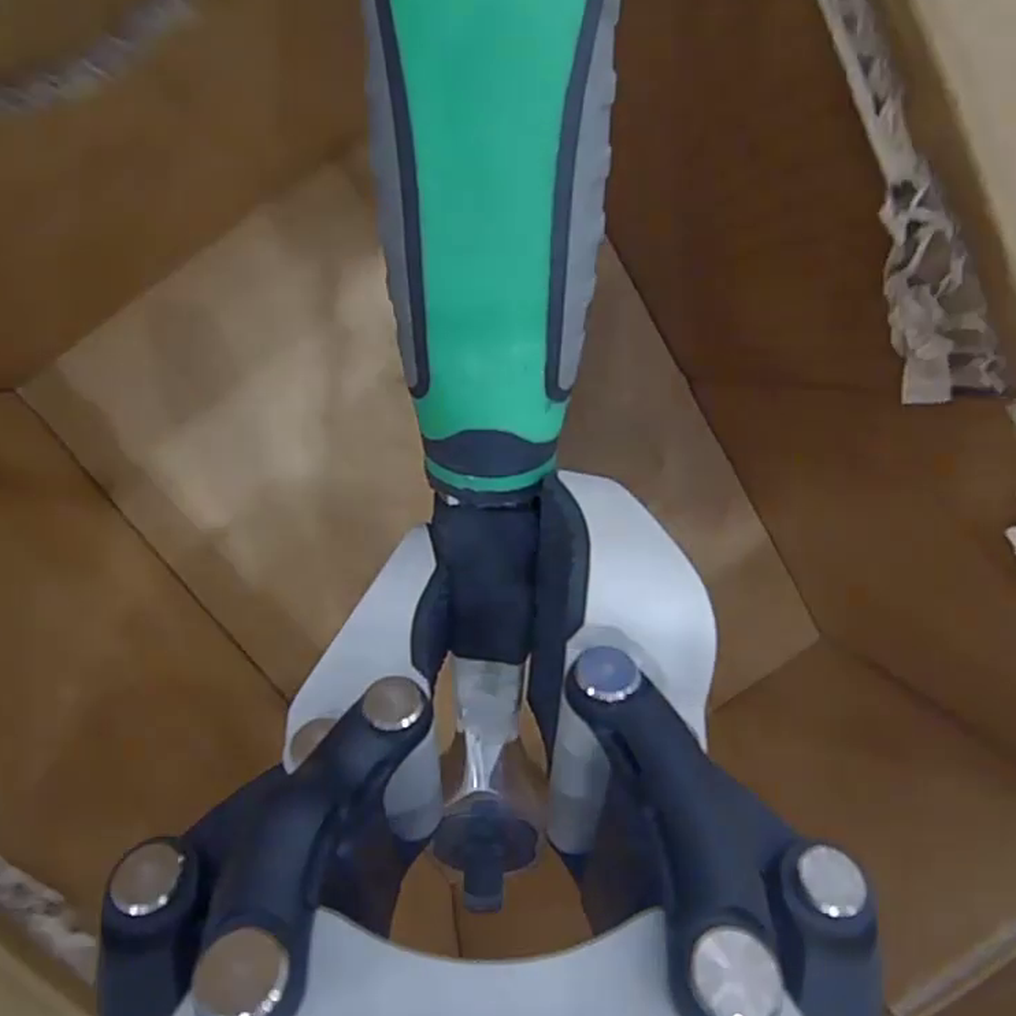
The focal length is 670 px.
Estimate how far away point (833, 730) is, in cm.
28.3
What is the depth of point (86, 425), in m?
0.246
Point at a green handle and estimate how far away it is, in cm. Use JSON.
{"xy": [488, 52], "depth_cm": 7.0}
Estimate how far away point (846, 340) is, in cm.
17.7
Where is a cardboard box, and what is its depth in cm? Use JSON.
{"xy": [55, 429], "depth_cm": 24.4}
